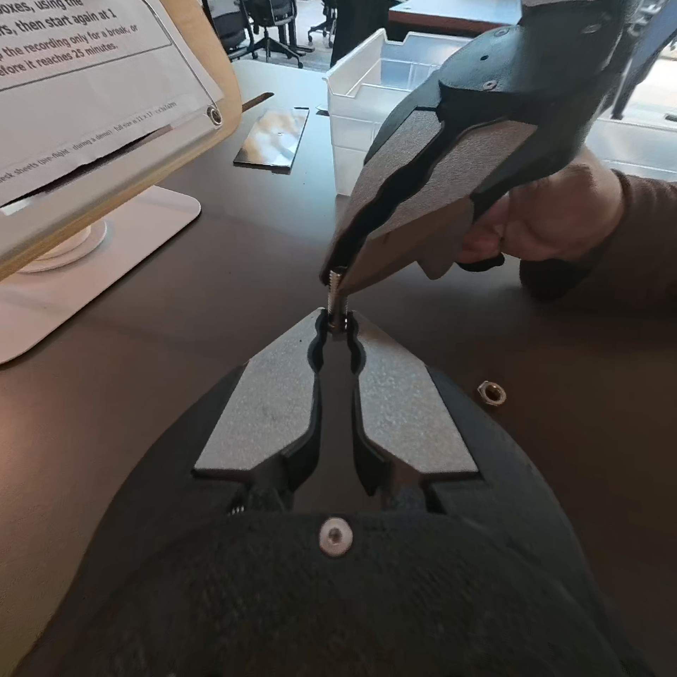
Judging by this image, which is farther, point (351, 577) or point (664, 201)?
point (664, 201)

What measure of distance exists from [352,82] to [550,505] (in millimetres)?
383

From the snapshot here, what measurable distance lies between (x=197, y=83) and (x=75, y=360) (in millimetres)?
224

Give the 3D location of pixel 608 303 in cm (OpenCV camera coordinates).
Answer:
(22.3, -2.9, 23.5)

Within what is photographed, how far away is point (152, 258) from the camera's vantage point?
0.836 feet

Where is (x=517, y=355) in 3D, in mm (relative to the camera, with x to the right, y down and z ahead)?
(133, 12, 211)

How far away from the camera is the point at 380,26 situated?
4.666 ft

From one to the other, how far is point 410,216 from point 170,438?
4.50 inches

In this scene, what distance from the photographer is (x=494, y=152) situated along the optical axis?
11.5 cm

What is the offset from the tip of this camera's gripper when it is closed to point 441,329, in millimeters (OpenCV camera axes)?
(81, 8, 70)

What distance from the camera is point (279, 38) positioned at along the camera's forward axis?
3.38 meters

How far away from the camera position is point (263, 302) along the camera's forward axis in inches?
9.09

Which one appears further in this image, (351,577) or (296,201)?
(296,201)

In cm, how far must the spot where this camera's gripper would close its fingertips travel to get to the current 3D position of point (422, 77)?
40.4

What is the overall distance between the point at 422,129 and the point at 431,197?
0.161ft

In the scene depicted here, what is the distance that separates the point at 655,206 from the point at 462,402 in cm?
21.6

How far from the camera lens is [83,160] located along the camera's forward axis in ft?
0.52

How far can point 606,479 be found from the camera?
0.16m

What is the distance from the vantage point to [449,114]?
14.3 cm

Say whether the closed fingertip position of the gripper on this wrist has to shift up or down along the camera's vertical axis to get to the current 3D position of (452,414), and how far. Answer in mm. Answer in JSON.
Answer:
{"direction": "down", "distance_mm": 36}

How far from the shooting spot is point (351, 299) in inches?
9.33

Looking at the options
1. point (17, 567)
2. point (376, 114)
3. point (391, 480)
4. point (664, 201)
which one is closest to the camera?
point (391, 480)

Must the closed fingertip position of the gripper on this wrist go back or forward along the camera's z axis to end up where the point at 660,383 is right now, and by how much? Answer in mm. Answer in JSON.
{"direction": "forward", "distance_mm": 49}

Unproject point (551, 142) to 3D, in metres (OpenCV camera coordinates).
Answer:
(0.081, -0.074, 0.107)

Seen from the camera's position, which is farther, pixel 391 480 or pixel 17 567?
pixel 17 567

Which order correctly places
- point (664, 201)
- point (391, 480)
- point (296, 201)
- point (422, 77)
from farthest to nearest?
point (422, 77)
point (296, 201)
point (664, 201)
point (391, 480)

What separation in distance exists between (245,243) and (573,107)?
0.24 m
